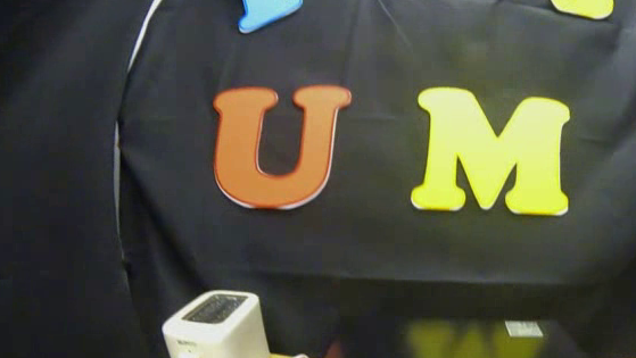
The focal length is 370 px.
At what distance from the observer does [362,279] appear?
69.9cm

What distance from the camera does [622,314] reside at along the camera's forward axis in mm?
539

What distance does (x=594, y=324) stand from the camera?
0.555 m

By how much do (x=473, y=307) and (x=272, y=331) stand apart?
438 millimetres

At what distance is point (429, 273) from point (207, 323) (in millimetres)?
437

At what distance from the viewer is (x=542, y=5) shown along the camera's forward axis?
2.236ft

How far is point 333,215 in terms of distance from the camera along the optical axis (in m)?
0.730

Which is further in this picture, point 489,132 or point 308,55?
point 308,55

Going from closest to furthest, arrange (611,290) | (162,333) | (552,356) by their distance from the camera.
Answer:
(552,356)
(611,290)
(162,333)

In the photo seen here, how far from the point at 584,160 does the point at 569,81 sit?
0.220 meters

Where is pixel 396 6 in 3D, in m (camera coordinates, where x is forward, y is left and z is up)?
(0.747, -0.133, 0.456)

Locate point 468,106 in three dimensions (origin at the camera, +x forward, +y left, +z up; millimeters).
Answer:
(700, -298, 181)

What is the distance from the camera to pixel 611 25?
632mm

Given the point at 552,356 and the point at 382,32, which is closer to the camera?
the point at 552,356

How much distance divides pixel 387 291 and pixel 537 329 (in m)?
0.350

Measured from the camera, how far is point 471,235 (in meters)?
0.662

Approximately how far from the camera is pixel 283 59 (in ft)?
2.582
